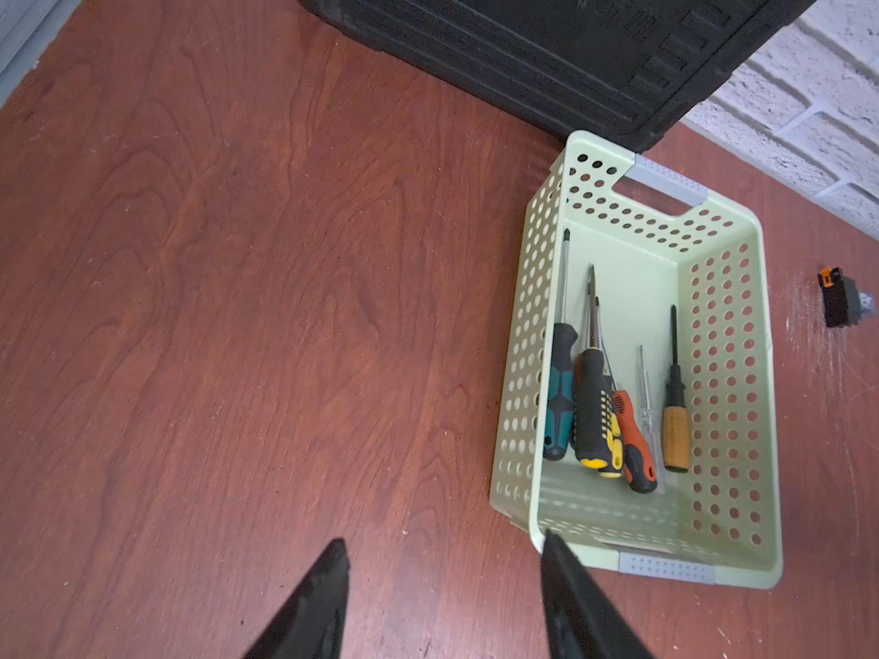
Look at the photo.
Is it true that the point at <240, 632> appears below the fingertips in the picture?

Yes.

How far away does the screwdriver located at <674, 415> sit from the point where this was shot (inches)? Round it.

Roughly 14 inches.

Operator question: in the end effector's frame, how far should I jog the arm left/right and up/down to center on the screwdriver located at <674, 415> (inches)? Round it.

You'd move 8 inches to the right and 5 inches down.

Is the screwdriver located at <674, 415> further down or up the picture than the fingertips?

In the picture, the screwdriver located at <674, 415> appears further up.

